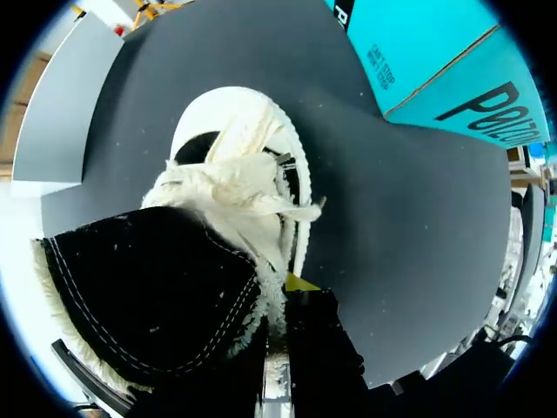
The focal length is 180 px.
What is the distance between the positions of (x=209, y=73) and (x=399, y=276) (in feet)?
0.920

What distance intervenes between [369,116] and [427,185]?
0.300 ft

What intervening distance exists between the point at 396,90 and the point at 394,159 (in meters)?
0.064

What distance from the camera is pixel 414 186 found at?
0.141 m

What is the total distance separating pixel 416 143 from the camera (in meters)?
0.139

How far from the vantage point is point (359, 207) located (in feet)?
0.473

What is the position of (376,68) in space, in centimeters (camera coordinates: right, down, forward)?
(8.9, -12.6, 11.5)

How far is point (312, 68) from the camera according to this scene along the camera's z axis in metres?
0.139

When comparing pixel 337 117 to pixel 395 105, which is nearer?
pixel 395 105

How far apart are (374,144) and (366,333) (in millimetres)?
194

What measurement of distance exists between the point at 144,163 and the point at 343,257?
21.1 centimetres

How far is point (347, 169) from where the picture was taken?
5.63 inches

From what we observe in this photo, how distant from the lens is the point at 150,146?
14.8cm

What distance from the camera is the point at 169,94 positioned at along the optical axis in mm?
146

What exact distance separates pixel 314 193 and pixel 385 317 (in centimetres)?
15.6

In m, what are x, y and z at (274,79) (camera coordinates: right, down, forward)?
(-0.004, -0.117, 0.142)

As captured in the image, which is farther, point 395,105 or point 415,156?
point 415,156

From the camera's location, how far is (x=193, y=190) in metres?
0.073

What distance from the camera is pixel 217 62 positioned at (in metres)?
0.142

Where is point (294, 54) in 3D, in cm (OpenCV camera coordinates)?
(1.6, -15.4, 13.9)

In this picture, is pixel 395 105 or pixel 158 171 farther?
pixel 158 171
